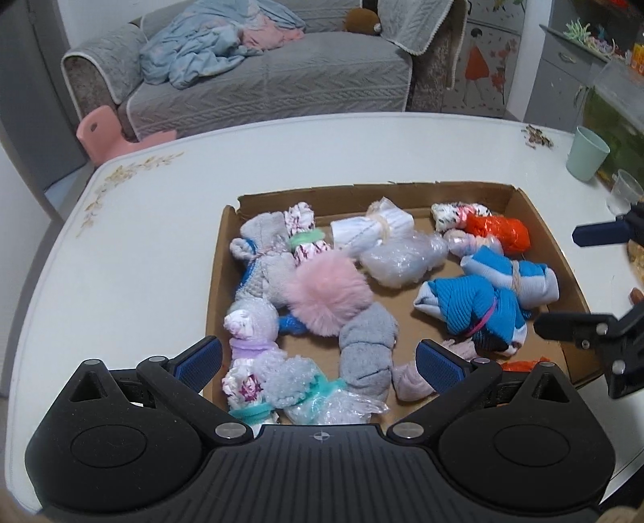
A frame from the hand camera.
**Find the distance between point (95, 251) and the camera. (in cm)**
Depth: 29.8 cm.

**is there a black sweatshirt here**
no

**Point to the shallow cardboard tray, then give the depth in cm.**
(219, 258), 23.6 cm

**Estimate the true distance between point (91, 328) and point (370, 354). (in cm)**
Looks like 27.4 cm.

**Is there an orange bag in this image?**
yes

